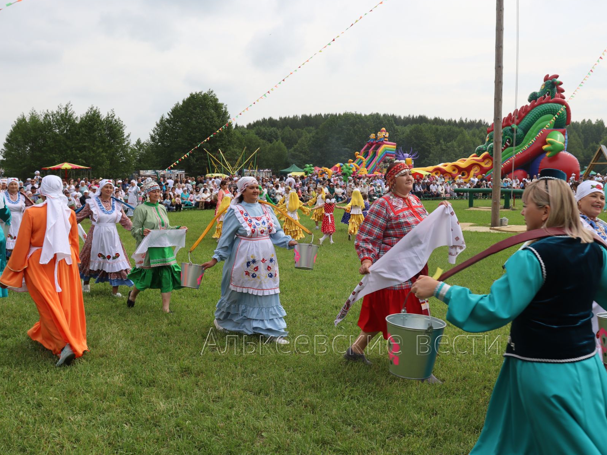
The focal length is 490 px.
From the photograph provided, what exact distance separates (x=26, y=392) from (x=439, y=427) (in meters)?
3.66

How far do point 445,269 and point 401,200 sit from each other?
236 inches

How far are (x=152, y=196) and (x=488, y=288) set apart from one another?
6061 mm

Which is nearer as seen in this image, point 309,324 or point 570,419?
point 570,419

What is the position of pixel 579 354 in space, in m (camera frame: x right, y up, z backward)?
(1.32, -0.61, -2.32)

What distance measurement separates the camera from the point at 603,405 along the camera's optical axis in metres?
2.27

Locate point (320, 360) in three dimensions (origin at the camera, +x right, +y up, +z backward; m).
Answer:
(0.18, -1.43, -5.21)

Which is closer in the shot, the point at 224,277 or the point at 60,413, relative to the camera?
the point at 60,413

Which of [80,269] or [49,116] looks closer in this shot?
[80,269]

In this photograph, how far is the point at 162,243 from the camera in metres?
6.86

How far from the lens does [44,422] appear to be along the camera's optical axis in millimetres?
3953

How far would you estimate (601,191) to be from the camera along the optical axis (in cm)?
421

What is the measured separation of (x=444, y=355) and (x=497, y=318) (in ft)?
10.8

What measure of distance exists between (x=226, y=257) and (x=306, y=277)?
367cm

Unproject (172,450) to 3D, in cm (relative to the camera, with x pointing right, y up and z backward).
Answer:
(-96, -165, -358)

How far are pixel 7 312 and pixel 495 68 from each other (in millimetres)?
13488

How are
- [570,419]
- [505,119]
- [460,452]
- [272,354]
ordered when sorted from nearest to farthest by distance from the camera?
[570,419]
[460,452]
[272,354]
[505,119]

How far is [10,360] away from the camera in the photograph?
5187 millimetres

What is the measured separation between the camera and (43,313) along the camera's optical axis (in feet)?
16.6

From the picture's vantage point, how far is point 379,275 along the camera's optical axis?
14.8 feet

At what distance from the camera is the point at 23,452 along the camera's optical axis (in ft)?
11.7

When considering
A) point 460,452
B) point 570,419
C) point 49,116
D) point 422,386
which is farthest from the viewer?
point 49,116

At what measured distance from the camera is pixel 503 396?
2.58 metres
